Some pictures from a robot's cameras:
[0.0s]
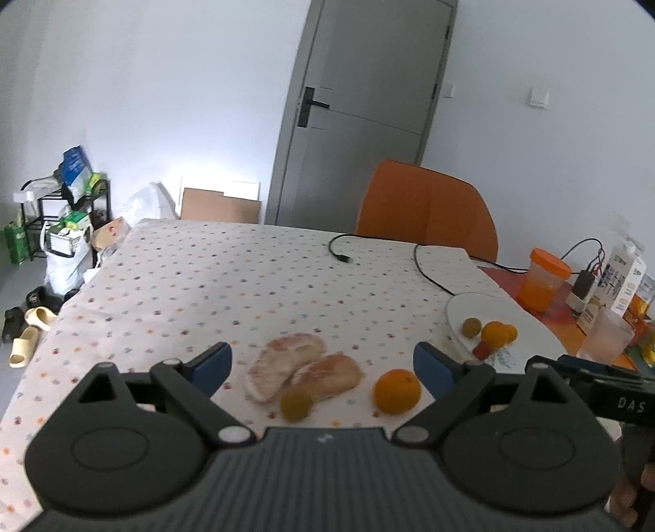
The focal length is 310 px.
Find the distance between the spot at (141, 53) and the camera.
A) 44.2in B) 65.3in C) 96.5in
A
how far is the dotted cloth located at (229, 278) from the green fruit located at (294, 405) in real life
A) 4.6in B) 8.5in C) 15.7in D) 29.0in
B
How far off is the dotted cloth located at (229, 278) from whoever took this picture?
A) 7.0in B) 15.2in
B
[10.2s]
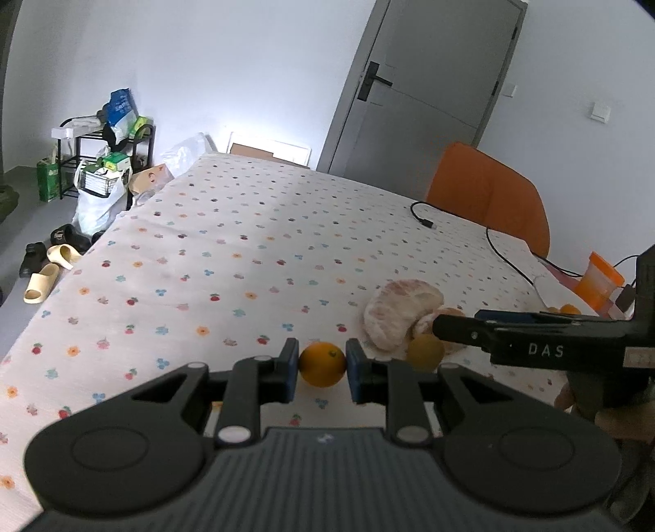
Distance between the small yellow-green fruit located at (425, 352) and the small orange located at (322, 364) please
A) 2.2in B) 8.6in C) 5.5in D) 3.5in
D
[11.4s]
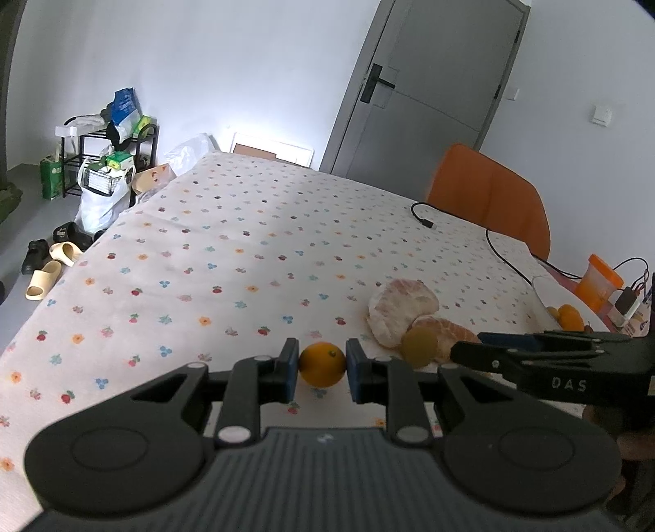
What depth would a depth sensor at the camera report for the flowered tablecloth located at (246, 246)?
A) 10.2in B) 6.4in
A
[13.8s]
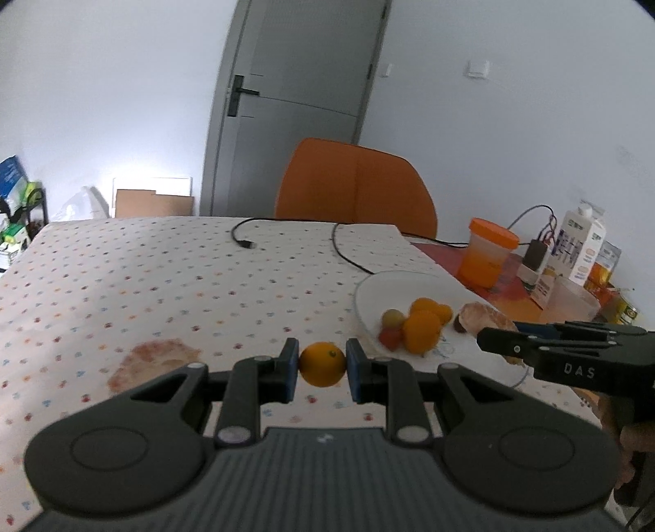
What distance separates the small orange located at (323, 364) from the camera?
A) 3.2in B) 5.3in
B
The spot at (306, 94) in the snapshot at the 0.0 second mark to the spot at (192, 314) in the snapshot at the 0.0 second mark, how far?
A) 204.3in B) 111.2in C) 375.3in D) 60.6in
D
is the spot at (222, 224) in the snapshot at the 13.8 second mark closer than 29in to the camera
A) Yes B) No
A
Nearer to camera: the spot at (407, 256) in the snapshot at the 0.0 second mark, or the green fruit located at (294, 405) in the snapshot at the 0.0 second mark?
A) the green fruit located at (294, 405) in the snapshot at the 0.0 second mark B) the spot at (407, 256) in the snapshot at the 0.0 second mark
A
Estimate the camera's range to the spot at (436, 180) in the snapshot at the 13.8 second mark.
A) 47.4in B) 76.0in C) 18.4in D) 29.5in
A
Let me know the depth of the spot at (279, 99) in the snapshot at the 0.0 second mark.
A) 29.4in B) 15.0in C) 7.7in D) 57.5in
D
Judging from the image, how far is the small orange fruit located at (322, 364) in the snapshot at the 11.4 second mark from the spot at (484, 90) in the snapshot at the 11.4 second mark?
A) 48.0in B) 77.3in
B
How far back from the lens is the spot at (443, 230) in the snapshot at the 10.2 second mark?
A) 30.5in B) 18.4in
B
